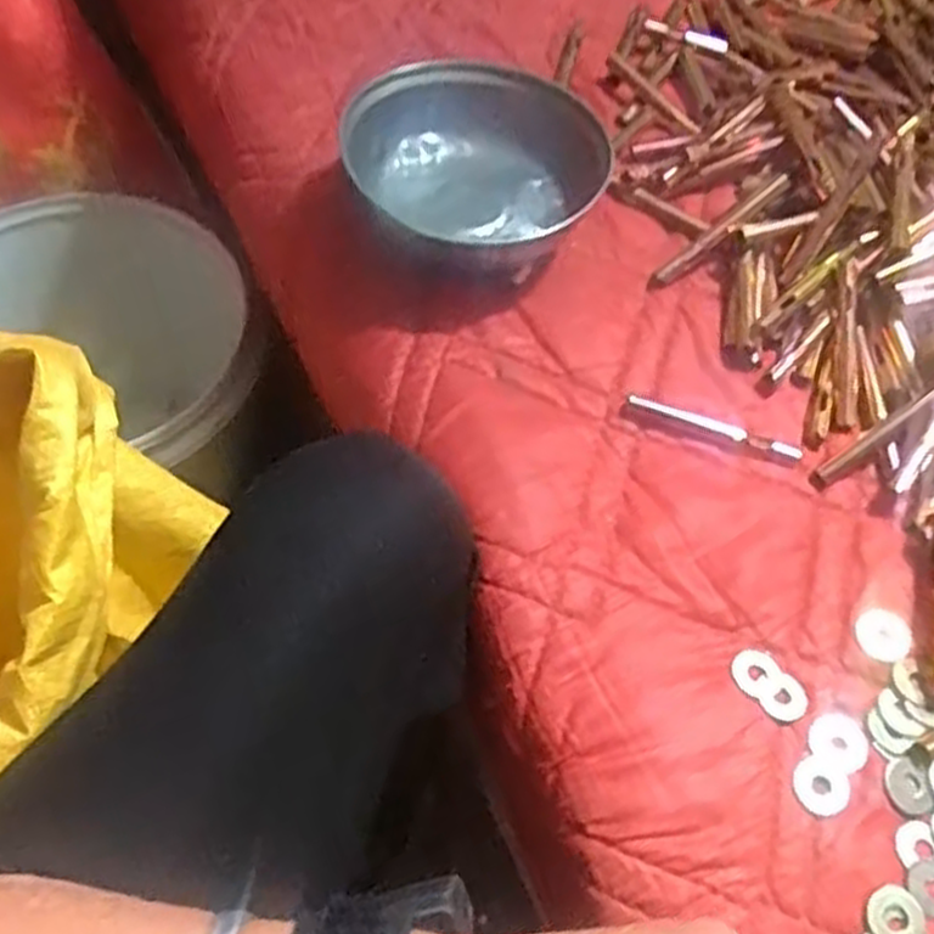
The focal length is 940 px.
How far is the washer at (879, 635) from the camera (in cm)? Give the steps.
Opposite edges: (854, 635), (911, 635)
Actual span ≈ 2.5 cm
Apparent span = 911 − 854 = 57 px
Depth = focal length × actual span ÷ apparent span = 940 × 2.5 ÷ 57 = 41.2 cm
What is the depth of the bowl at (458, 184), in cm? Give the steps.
Opposite edges: (343, 170), (612, 170)
Actual span ≈ 14.7 cm
Apparent span = 612 − 343 = 269 px
Depth = focal length × actual span ÷ apparent span = 940 × 14.7 ÷ 269 = 51.4 cm
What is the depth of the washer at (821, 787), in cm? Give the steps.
Opposite edges: (819, 757), (819, 818)
Actual span ≈ 2.4 cm
Apparent span = 818 − 757 = 61 px
Depth = focal length × actual span ÷ apparent span = 940 × 2.4 ÷ 61 = 37.0 cm
